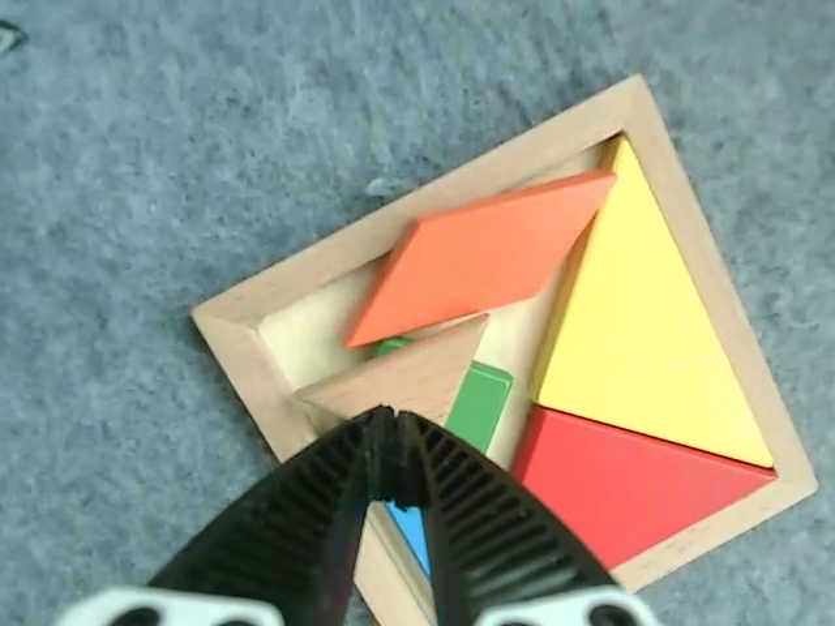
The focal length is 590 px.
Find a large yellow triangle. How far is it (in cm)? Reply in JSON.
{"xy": [633, 359], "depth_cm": 14.8}
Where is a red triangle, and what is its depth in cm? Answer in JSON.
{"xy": [624, 488], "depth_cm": 15.2}
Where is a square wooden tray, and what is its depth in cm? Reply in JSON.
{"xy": [274, 329], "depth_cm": 14.5}
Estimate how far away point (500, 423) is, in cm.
15.4
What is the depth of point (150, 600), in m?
0.07
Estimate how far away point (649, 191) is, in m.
0.14
